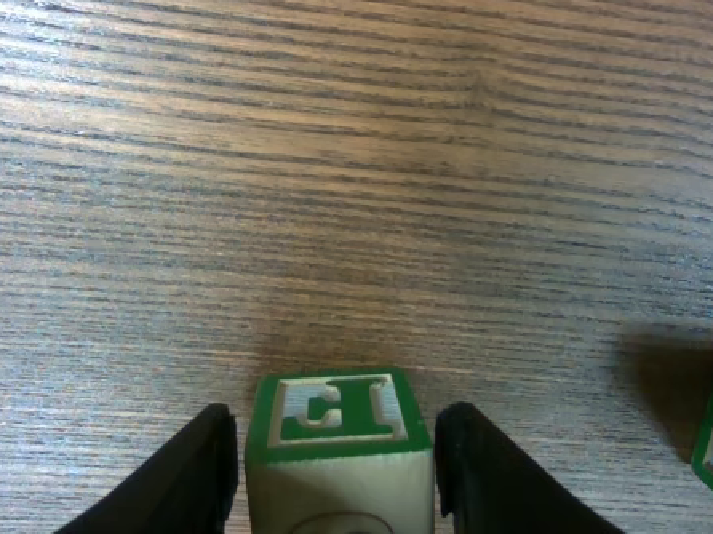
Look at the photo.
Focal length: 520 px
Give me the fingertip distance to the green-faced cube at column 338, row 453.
0.7 in
